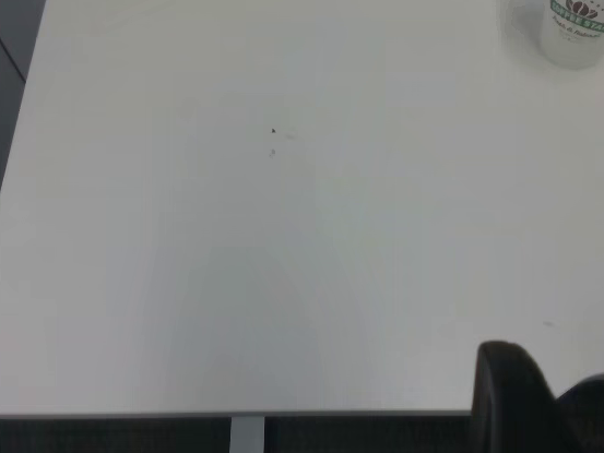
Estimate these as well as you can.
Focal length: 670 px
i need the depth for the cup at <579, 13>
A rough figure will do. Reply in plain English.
The distance from the camera to the cup at <579, 13> is 0.55m.
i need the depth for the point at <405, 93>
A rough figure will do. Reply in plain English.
The distance from the camera to the point at <405, 93> is 0.59m.
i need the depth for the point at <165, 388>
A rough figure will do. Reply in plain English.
The distance from the camera to the point at <165, 388> is 0.48m.
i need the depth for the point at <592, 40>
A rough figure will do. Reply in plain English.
The distance from the camera to the point at <592, 40> is 0.57m.
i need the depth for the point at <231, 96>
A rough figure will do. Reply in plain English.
The distance from the camera to the point at <231, 96> is 0.59m.
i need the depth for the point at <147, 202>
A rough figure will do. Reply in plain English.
The distance from the camera to the point at <147, 202> is 0.55m.
